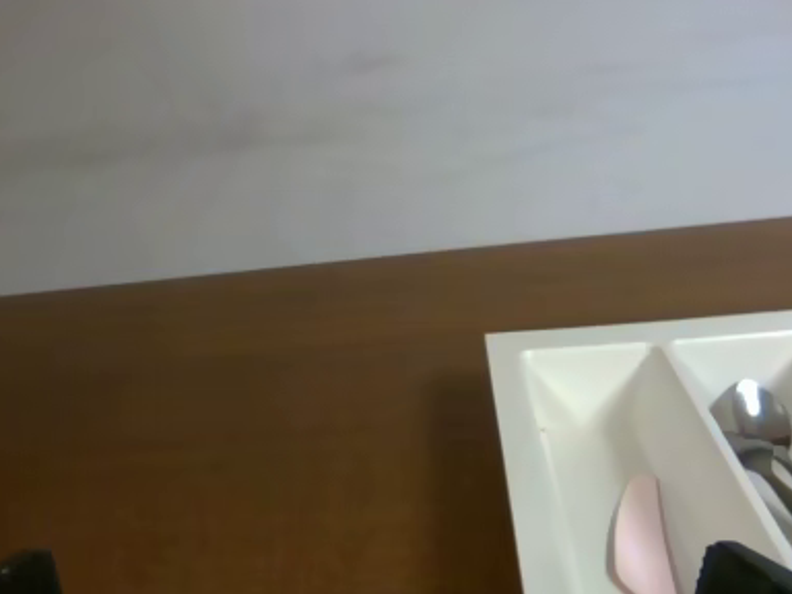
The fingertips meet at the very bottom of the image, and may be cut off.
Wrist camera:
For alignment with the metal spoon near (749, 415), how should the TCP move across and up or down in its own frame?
Go 19.3 cm to the right and 11.6 cm down.
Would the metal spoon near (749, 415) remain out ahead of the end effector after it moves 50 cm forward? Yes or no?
No.
